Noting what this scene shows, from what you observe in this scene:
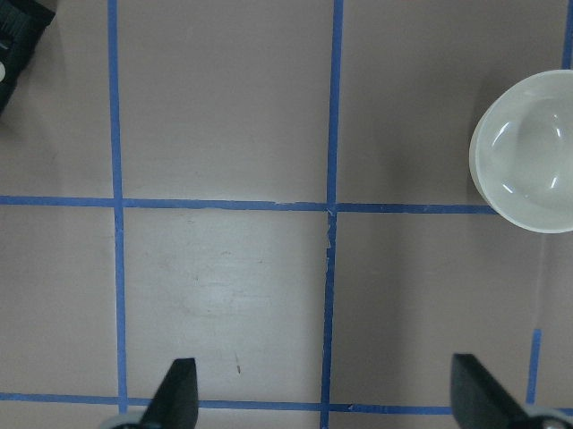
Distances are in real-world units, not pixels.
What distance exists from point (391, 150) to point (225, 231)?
0.679 feet

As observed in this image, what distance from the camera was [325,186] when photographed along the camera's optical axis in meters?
0.466

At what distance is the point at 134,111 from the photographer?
456 mm

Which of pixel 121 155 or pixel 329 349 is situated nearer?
pixel 121 155

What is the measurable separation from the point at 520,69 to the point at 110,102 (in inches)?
17.33

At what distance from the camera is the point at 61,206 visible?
1.561 feet

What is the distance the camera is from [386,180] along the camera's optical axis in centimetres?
46.4

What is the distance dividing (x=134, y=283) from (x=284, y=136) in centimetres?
24.5

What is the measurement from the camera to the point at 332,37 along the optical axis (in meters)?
0.438

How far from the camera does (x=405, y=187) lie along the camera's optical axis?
1.527 ft

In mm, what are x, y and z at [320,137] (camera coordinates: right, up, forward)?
(30, 83, 457)

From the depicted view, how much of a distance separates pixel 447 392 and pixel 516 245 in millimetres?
195

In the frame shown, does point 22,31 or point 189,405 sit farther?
point 22,31

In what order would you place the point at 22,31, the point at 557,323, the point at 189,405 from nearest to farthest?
the point at 189,405
the point at 22,31
the point at 557,323

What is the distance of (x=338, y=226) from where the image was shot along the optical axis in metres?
0.474

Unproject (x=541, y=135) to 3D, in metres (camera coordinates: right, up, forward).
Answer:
(0.268, 0.085, 0.452)

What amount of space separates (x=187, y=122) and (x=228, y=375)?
0.994 feet

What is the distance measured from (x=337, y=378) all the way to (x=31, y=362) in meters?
0.374

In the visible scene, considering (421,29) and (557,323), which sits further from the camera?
(557,323)

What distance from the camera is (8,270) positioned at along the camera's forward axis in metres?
0.491

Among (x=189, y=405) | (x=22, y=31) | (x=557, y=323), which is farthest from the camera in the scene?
(x=557, y=323)

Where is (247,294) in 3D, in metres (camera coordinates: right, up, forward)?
(-0.054, -0.095, 0.490)

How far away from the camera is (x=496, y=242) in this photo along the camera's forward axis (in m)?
0.475
